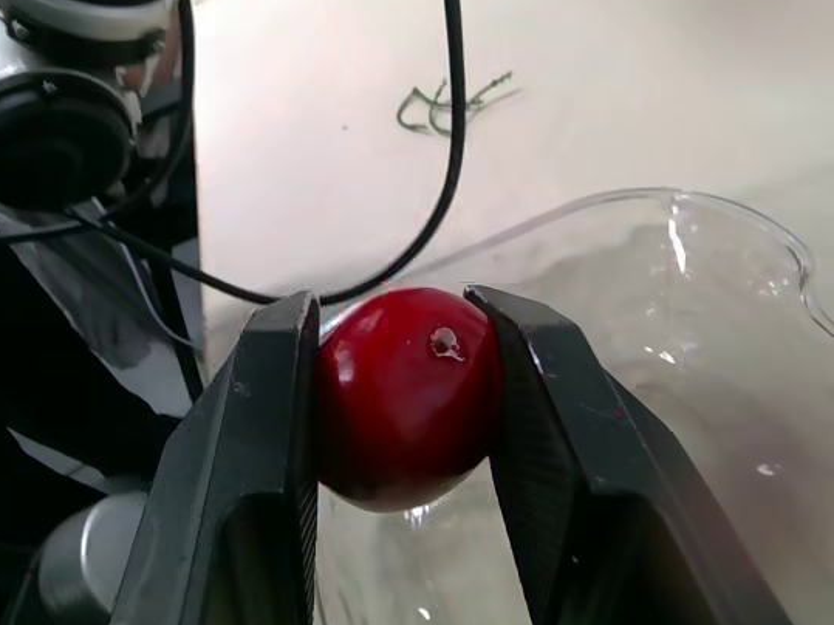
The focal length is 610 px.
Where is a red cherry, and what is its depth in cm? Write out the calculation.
Position in the image: (409, 390)
Edge pixels: (409, 290), (409, 508)
Span in the image = 508 - 290 = 218 px
Actual span ~ 2.9 cm
Depth = focal length * actual span / span in the image = 610 * 2.9 / 218 = 8.1 cm
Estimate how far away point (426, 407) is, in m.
0.075
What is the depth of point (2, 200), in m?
0.228
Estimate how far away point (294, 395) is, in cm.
6.7
